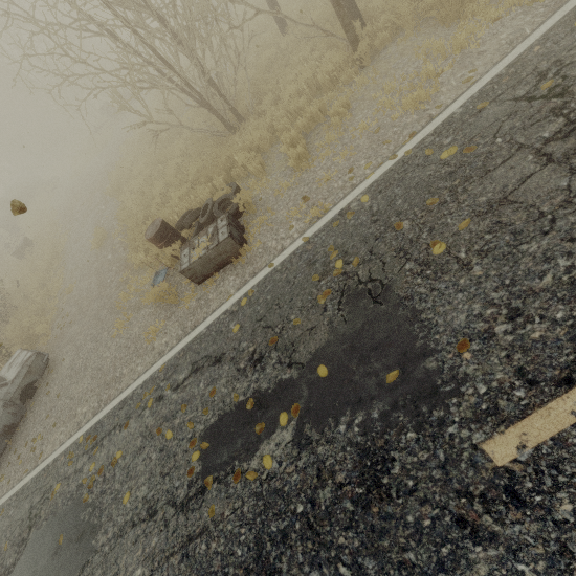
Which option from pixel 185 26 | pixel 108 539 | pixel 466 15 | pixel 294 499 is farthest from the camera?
pixel 185 26

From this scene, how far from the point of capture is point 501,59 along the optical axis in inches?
192

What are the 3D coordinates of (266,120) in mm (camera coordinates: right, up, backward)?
(-546, 4086, -8216)

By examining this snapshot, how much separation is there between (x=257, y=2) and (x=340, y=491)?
18170 millimetres

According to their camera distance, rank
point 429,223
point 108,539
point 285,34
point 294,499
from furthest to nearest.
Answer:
point 285,34
point 108,539
point 429,223
point 294,499

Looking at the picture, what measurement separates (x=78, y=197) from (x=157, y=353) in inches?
692

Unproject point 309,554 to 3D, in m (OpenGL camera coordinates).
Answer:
(0.18, -2.37, -2.97)

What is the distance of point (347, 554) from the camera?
9.26 ft

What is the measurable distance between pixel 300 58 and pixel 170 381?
809cm

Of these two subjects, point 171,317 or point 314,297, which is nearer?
point 314,297

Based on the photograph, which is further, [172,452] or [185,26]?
[185,26]

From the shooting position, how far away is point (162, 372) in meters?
5.67

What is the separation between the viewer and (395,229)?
4.30 meters

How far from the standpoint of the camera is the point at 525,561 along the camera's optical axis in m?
2.28

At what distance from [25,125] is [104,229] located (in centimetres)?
2668

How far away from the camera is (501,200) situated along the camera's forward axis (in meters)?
3.67

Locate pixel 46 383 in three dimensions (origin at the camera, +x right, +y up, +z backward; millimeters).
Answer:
(-6461, -2557, -8584)

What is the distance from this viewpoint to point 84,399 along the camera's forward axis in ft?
23.3

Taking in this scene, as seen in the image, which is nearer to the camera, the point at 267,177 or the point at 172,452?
the point at 172,452

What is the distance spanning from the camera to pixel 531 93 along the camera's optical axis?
13.7ft

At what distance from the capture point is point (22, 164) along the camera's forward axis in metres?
31.6

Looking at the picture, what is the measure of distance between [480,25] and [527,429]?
6.15 meters
